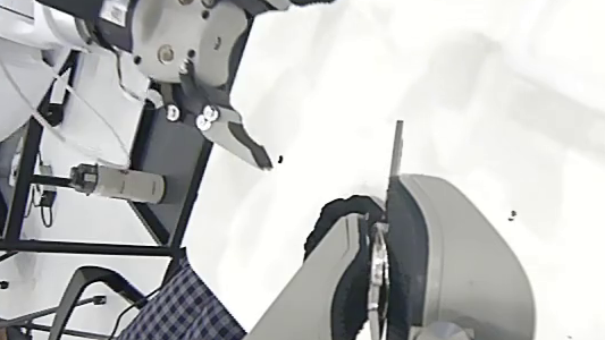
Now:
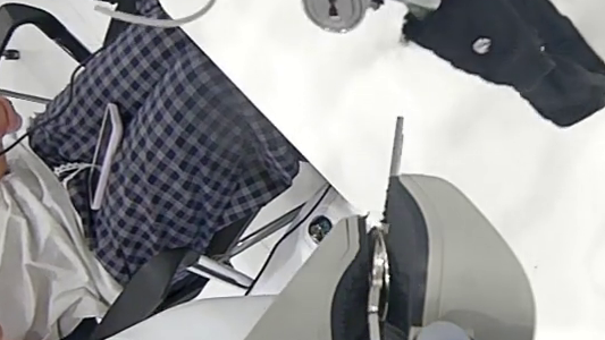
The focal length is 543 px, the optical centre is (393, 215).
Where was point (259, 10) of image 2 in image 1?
[259, 266]
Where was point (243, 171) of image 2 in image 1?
out of view
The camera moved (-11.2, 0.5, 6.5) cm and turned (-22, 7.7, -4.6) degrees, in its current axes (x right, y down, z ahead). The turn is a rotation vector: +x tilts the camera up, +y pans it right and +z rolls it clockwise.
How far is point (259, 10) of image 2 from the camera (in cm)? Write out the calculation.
Match in image 1: (259, 266)
Lens distortion: small
With the camera's turn undone = (259, 266) rotated by (22, -7.7, 4.6) degrees = (175, 35)
Disparity in x = 175 - 259 = -84 px
Pixels from centre = 175 - 393 = -218 px
Depth = (focal length · move right - pixels from centre · move ahead) / disparity = (543 · (-11.2) - (-218) · 6.5) / (-84) = (-6081.6 - (-1417)) / (-84) = -4664.6 / (-84) = 55.5 cm
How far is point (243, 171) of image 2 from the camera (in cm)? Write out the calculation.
Match in image 1: out of view, so can't triangulate
Depth ≈ 78.7 cm
